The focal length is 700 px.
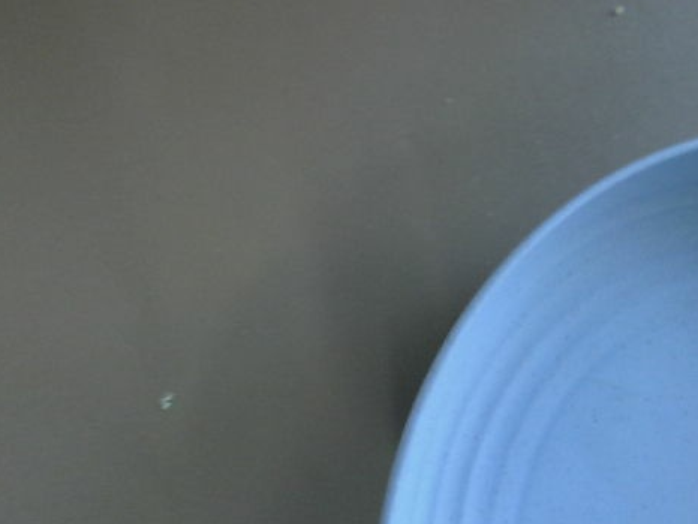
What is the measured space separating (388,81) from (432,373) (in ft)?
0.280

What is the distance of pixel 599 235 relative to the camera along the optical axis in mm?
178

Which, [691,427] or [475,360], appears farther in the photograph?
[691,427]

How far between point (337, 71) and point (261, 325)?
0.248 ft

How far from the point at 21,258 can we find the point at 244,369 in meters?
0.067

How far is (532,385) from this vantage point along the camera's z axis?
0.183 metres

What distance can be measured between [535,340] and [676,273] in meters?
0.046

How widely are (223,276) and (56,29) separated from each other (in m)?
0.083

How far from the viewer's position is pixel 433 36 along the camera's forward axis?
0.664ft

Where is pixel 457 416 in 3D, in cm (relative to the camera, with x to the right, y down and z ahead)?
(2.7, 3.8, 17.3)

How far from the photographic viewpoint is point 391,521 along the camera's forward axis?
0.531ft

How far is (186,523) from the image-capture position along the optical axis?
7.31 inches

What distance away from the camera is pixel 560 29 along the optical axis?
20.8cm

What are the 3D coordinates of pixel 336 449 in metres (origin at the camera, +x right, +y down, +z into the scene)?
(-0.004, 0.051, 0.191)

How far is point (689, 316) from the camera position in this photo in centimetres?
19.6

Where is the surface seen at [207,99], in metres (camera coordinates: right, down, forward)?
(-0.040, -0.046, 0.193)

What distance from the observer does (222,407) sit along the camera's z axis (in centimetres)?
18.8

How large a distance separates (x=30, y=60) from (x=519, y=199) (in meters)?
0.143

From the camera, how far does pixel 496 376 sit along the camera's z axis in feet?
0.582

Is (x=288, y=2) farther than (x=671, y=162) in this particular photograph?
Yes
